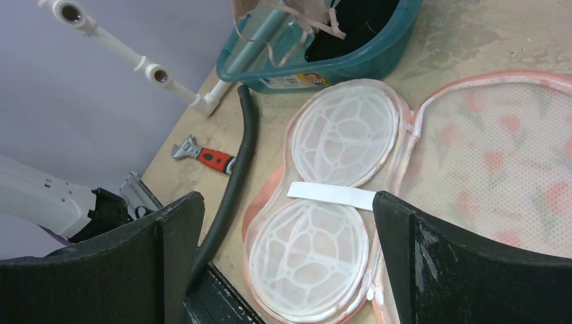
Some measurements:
If this photo were mirrored top-to-bottom, would the white strap at 348,196 appear on the left or right of the black hose at 207,250?
Right.
For a person standing opposite the camera and facing it, which side of the red-handled wrench at 217,160 is the white strap at 348,196 on from their point of view, left or right?
Left.
If the gripper's lateral error is its position minus the red-handled wrench at 217,160's, with rightward positive in the camera view, is that error negative or positive?
Positive.
Dragging both straight at the camera, does the red-handled wrench at 217,160 reach it before the white strap at 348,196?
No.
